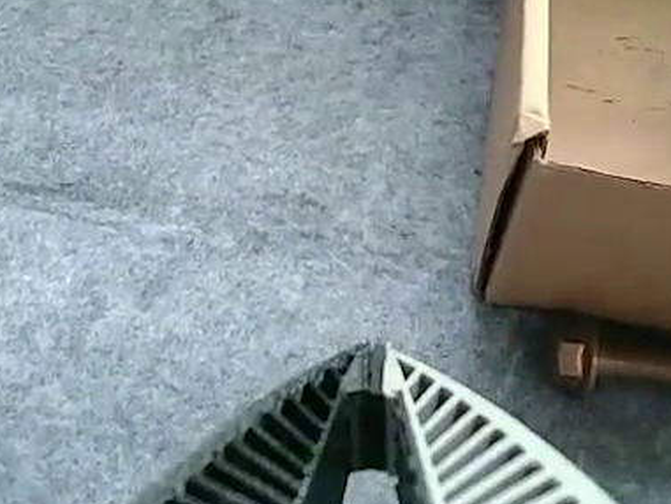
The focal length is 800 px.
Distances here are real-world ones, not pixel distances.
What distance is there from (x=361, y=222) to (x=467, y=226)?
27 millimetres

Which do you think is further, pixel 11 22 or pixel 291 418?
pixel 11 22

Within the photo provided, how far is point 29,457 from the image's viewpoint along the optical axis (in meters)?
0.167

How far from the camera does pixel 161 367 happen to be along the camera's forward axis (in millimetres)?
177

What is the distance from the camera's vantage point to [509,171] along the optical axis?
0.150 m

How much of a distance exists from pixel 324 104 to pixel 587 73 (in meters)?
0.078

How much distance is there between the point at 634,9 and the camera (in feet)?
0.797

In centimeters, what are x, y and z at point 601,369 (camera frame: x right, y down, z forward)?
(5.8, 2.6, 17.2)

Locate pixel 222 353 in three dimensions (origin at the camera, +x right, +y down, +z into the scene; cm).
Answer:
(-2.5, 2.2, 18.0)

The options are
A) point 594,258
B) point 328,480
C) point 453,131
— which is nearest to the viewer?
point 328,480

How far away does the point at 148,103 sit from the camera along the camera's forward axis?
216 mm

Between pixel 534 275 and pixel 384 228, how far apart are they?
0.042 metres

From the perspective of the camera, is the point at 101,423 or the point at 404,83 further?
the point at 404,83

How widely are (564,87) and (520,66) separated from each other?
0.252 feet

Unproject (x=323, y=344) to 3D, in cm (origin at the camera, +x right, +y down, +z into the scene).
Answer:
(-0.3, 2.1, 18.2)

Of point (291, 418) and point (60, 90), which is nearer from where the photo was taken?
point (291, 418)

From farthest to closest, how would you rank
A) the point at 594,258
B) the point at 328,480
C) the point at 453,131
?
the point at 453,131 > the point at 594,258 > the point at 328,480

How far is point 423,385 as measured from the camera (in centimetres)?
11.8

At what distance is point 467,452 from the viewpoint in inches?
3.90

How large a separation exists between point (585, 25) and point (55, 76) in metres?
0.153

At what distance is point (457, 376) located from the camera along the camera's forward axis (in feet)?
0.589

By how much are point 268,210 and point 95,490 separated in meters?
0.074

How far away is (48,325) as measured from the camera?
0.596 feet
